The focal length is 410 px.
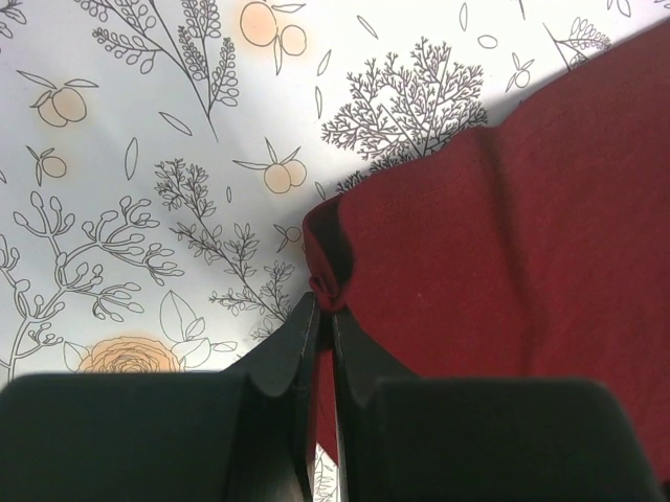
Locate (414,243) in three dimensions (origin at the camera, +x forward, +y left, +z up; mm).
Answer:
(163, -35, 5)

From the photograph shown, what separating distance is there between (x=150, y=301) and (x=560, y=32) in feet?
0.577

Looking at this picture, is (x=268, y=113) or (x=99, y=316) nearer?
(x=268, y=113)

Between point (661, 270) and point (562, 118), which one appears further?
point (661, 270)

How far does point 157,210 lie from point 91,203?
2.1 cm

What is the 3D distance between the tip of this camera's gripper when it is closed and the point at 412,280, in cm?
4.5

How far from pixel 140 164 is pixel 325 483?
8.17 inches

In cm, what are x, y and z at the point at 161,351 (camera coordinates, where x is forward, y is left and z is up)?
(17.0, 6.9, -4.0)

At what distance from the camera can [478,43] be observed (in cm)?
13.4

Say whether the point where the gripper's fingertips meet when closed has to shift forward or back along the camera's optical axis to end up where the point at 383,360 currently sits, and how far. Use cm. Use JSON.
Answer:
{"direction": "back", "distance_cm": 6.2}

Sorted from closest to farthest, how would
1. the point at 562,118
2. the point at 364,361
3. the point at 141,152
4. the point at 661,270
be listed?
1. the point at 364,361
2. the point at 141,152
3. the point at 562,118
4. the point at 661,270

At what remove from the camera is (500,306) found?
0.196m

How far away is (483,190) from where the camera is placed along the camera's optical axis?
0.159 meters

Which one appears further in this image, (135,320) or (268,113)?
(135,320)

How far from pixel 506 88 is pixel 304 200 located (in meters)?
0.082

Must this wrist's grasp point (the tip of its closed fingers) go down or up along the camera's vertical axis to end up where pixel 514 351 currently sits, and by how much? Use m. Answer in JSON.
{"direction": "down", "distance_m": 0.034}

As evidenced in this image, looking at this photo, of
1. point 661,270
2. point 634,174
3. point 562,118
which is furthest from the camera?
point 661,270

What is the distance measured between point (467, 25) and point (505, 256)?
9.4 centimetres

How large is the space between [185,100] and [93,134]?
0.098 ft

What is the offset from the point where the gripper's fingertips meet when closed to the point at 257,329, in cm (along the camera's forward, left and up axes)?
(2.5, 2.8, -1.4)

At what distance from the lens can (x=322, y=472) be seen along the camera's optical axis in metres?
0.235

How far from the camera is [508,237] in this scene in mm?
173

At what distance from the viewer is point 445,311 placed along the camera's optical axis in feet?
0.616

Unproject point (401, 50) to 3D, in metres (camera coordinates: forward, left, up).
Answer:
(0.131, -0.024, 0.065)

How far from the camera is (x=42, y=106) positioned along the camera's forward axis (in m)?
0.118

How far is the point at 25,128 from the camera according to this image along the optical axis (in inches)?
4.72

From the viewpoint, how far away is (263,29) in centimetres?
12.0
